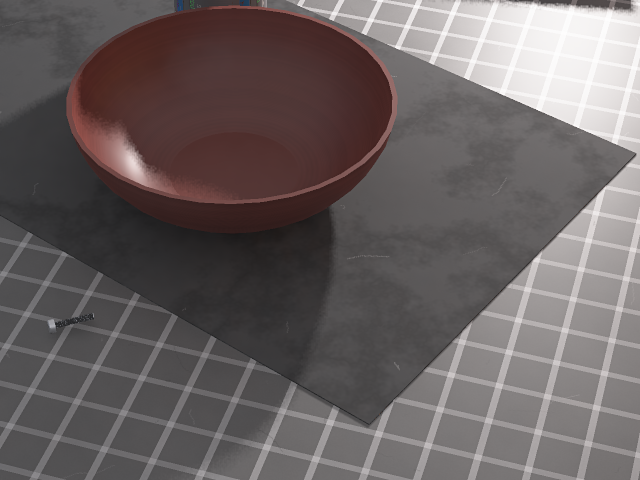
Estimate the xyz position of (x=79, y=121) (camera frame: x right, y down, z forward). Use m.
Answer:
(-0.140, -0.069, 0.939)

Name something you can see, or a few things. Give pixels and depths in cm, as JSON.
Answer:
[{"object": "bolt", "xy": [68, 322], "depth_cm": 87.5}]

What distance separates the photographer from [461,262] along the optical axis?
923mm

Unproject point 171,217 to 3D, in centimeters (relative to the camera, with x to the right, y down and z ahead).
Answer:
(-8.2, -1.2, 88.8)

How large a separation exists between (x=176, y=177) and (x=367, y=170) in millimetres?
129

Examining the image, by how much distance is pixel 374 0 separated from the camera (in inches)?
44.35

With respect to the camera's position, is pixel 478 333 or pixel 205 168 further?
pixel 205 168

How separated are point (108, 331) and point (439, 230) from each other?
0.670 ft

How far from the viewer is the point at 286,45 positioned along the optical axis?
1.01m

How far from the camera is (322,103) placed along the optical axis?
100.0 cm

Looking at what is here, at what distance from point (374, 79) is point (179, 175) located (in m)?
0.13

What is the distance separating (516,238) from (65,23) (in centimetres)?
35.9

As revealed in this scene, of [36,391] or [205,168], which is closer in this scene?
[36,391]

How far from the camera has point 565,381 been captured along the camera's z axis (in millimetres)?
855

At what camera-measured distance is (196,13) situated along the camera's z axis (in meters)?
1.00

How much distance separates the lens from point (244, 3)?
3.413ft

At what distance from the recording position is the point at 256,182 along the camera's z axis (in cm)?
96.7

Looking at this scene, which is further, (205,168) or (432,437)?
(205,168)
